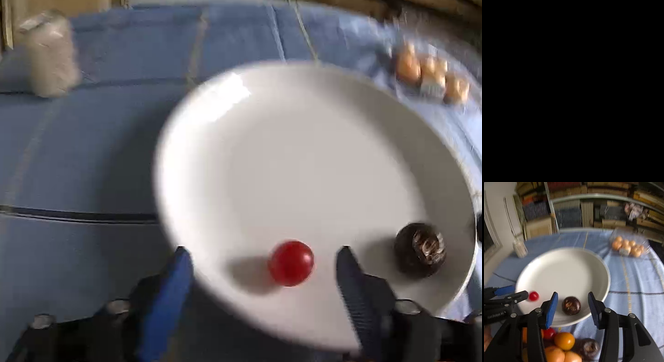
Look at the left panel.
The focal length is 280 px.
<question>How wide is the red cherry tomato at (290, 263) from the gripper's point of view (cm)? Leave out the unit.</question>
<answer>2.7</answer>
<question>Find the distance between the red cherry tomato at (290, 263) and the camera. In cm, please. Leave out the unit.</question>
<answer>15.2</answer>
